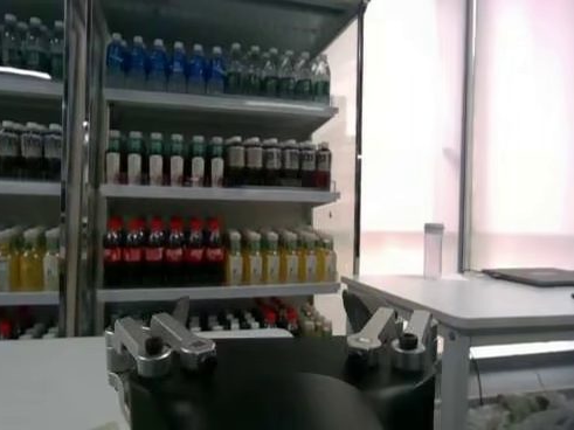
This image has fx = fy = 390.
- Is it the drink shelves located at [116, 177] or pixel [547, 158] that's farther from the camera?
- Pixel [547, 158] is the more distant one.
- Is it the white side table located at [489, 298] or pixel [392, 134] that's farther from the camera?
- Pixel [392, 134] is the more distant one.
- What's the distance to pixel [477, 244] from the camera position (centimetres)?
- That's 239.5 cm.
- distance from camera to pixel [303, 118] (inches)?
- Depth: 62.0 in.
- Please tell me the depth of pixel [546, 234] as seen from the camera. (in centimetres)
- I'd say 252.9 cm.
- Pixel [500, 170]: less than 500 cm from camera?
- Yes.
